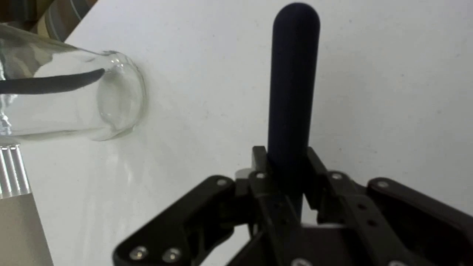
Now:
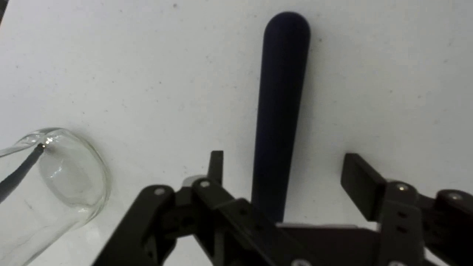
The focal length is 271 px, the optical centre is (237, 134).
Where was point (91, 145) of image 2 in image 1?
[142, 78]
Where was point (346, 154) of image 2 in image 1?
moved
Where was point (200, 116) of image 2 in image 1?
[235, 69]
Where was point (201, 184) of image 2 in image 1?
on the gripper
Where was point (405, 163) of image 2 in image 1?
[403, 149]
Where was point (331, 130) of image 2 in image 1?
[341, 103]
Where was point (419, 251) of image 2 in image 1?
on the gripper
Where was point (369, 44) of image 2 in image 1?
[393, 30]
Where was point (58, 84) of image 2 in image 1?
[138, 23]
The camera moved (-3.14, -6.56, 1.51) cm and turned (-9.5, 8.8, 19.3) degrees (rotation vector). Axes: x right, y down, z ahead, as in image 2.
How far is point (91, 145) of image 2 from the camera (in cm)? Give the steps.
Match in image 1: (142, 78)
Lens distortion: small
With the camera's turn undone = (142, 78) rotated by (9.5, -8.8, -19.3) degrees = (64, 71)
Parallax in y = 71 − 145 = -74 px
Pixels from centre = 71 − 134 = -63 px
Depth = (focal length × move down − pixels from centre × move ahead) / parallax = (271 × (-6.56) − (-63) × 1.51) / (-74) = (-1777.76 − (-95.13)) / (-74) = -1682.63 / (-74) = 22.7 cm
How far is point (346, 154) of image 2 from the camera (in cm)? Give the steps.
Match in image 1: it moved, so can't triangulate
Estimated depth ≈ 16.1 cm
